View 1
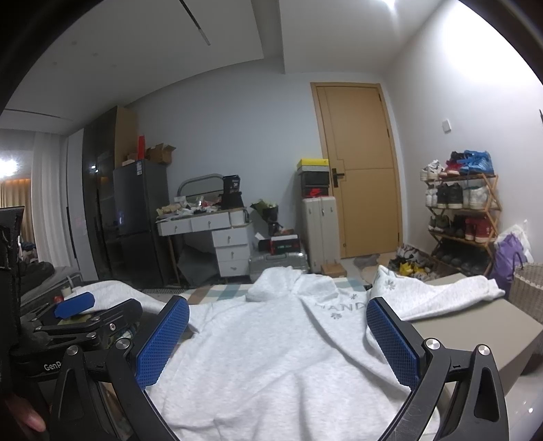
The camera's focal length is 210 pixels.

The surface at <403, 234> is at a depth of 7 feet.
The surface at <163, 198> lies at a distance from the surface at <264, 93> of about 5 feet.
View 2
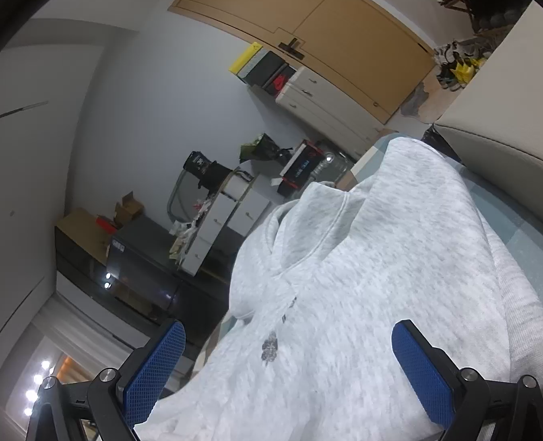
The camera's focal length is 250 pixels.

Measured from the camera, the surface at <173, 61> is 5 feet away.
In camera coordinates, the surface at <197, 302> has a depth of 7 feet.
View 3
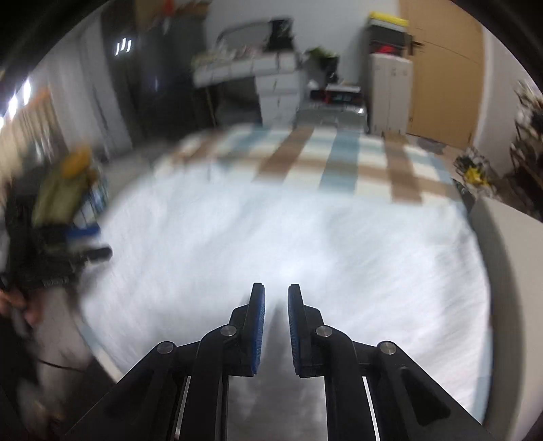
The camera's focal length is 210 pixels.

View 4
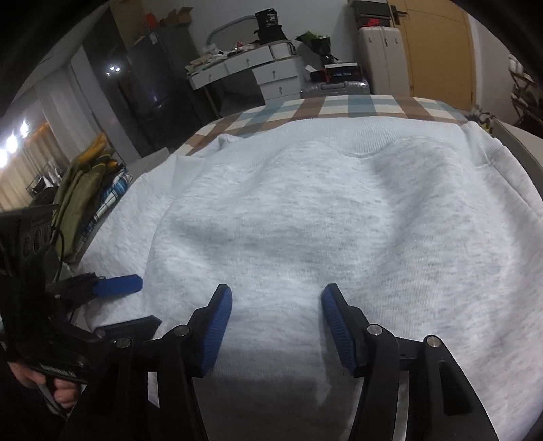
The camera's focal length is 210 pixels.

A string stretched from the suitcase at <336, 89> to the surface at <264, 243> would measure 4 feet.
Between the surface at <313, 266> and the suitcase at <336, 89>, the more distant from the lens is the suitcase at <336, 89>.
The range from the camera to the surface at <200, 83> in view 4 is 5 feet.
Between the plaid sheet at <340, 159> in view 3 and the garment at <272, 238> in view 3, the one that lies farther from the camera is the plaid sheet.
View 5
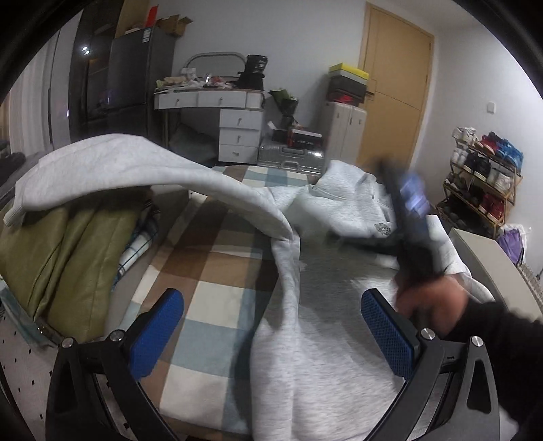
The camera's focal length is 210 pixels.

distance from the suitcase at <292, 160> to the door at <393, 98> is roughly 5 feet
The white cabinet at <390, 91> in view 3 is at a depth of 3 feet.
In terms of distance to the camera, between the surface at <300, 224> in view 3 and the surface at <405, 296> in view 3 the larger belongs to the surface at <300, 224> in view 3.
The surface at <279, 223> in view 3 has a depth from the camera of 1 foot.
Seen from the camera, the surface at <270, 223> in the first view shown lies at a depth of 7 feet.
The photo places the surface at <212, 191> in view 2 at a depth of 5 feet.
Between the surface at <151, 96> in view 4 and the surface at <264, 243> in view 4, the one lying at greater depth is the surface at <151, 96> in view 4.
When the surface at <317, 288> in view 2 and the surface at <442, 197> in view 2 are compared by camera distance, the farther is the surface at <317, 288> in view 2.
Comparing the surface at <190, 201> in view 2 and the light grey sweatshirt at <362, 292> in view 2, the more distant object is the surface at <190, 201> in view 2.
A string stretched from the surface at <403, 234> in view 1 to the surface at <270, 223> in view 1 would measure 5 feet.
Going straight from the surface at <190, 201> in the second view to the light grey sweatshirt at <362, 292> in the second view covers 7 feet.
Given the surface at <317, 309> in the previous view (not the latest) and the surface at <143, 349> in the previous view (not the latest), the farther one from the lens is the surface at <317, 309> in the previous view (not the latest).
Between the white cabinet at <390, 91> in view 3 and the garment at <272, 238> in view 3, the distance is 5 feet.
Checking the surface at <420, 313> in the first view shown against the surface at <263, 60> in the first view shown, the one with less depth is the surface at <420, 313> in the first view shown.
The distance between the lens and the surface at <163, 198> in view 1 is 7 feet.
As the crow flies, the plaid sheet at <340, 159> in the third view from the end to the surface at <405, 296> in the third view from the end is 1 foot.
